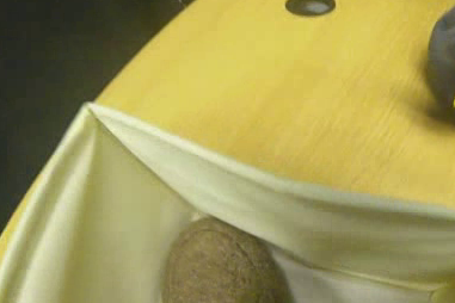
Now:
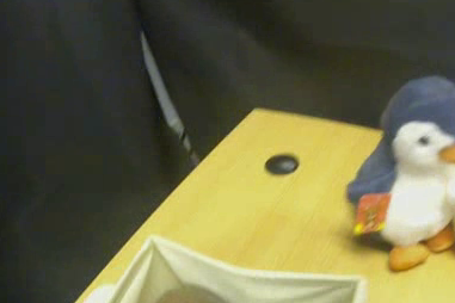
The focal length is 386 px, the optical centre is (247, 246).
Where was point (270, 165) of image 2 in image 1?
[293, 4]
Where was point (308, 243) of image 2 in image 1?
[360, 109]
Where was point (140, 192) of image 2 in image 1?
[120, 52]
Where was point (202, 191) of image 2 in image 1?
[197, 37]
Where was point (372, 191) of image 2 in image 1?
out of view
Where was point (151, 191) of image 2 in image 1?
[133, 50]
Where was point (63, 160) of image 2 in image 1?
[16, 24]
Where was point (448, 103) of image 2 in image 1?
out of view
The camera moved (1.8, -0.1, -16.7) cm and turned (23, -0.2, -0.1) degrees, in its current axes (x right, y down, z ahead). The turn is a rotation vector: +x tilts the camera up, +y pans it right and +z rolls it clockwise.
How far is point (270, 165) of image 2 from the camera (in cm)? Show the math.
Same point in image 1: (293, 4)
Lens distortion: too large to triangulate
Depth by eye ~ 62.3 cm
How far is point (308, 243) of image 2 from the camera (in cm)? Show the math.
Same point in image 1: (360, 109)
Lens distortion: too large to triangulate
Depth by eye ~ 48.9 cm
